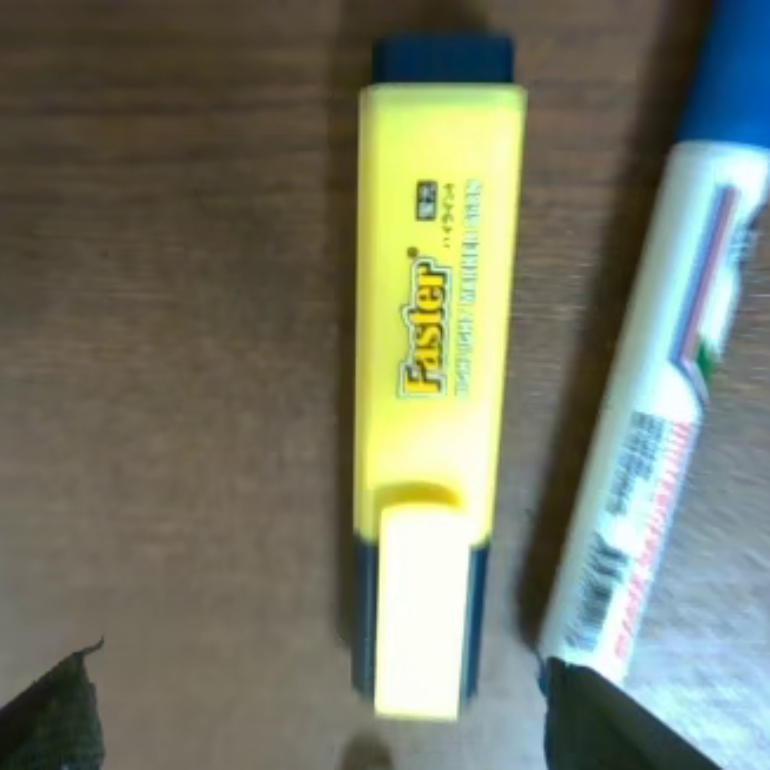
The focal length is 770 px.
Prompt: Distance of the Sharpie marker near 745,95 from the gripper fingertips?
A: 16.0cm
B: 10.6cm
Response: B

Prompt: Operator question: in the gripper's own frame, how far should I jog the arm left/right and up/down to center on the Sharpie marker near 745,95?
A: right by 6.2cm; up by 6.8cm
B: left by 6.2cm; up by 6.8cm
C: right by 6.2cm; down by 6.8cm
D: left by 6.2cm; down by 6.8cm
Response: A

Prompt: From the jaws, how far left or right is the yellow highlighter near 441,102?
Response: Right by 1.7cm

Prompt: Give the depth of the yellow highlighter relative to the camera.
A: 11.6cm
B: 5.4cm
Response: A

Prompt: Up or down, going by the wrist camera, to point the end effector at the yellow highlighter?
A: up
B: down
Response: A

